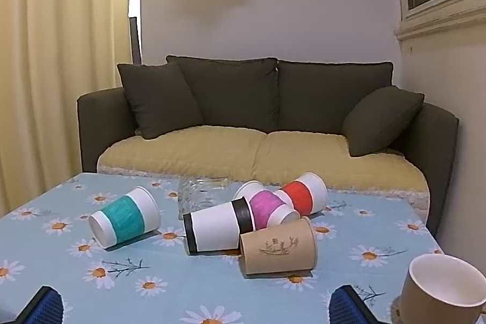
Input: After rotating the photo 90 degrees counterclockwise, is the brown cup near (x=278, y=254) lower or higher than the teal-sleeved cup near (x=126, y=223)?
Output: higher
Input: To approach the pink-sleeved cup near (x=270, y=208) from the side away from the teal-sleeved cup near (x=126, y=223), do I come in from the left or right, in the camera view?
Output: right
